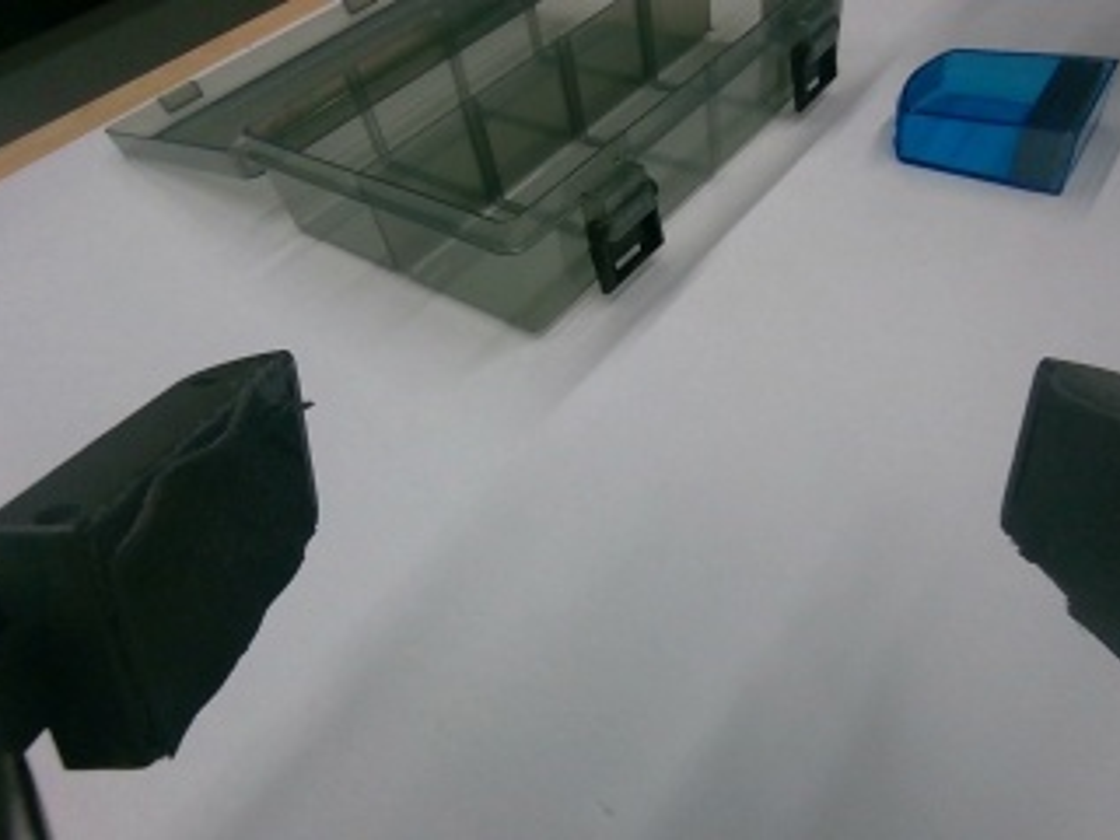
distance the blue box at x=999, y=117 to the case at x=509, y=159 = 16.9 cm
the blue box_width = 5.9 cm
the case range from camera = 27.4 cm
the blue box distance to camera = 25.5 cm
